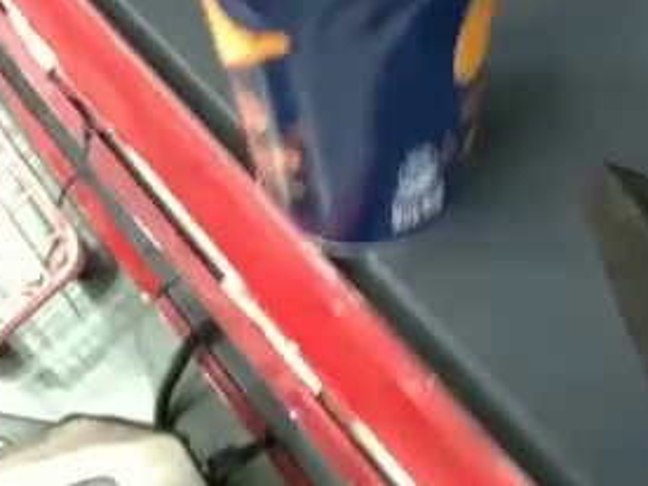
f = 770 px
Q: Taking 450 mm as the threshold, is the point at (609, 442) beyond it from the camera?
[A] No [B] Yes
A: [A]
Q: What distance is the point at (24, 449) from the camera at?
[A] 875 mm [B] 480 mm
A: [A]
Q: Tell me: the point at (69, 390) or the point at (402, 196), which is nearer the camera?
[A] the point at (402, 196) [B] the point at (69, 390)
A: [A]
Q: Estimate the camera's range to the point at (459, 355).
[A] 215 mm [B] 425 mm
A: [A]
